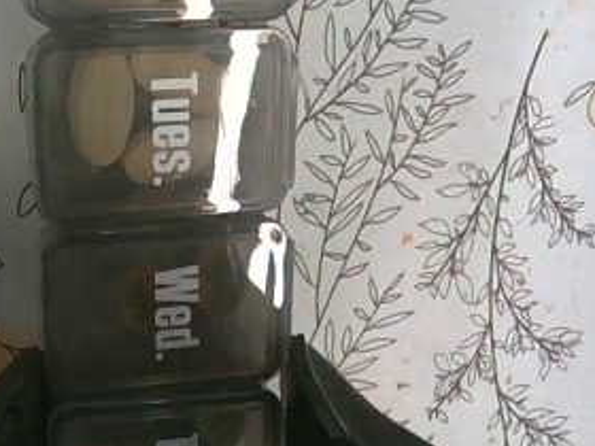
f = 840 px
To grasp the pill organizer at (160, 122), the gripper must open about 27 millimetres.
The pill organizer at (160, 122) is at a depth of 122 millimetres.
